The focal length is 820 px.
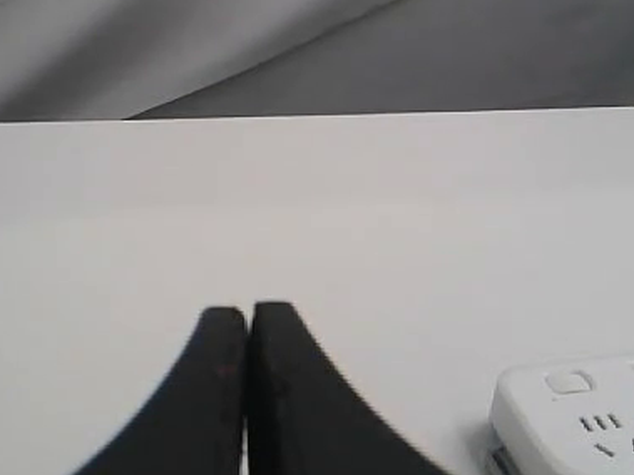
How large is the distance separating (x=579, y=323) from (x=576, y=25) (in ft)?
2.473

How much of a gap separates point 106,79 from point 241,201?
47.5cm

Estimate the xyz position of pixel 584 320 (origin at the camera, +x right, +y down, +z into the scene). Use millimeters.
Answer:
(140, 43, 456)

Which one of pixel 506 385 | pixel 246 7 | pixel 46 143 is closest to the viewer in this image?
pixel 506 385

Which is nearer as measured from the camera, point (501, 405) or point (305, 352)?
point (305, 352)

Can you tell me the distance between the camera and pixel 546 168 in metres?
0.604

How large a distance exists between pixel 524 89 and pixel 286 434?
1.105m

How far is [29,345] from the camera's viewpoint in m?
0.423

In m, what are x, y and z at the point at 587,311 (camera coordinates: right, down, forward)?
(0.144, 0.039, 0.462)

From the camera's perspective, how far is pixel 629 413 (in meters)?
0.345

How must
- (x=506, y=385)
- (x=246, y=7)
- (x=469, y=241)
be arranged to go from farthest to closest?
(x=246, y=7) → (x=469, y=241) → (x=506, y=385)

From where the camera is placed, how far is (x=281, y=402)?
0.098 metres

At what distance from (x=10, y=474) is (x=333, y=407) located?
29.6 cm

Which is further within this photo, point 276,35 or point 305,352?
point 276,35

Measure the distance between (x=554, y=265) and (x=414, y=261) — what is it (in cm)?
8.0

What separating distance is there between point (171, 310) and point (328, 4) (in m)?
0.644

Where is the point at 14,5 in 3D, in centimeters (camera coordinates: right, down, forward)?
(-32.8, -25.1, 85.8)

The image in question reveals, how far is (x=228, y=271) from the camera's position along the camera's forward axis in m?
0.483

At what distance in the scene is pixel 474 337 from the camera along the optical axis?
0.440 m

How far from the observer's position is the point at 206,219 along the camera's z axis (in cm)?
53.4

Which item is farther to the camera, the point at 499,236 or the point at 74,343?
the point at 499,236

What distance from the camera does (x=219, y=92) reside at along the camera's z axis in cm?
102.2

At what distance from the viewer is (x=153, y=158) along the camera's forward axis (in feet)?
2.005
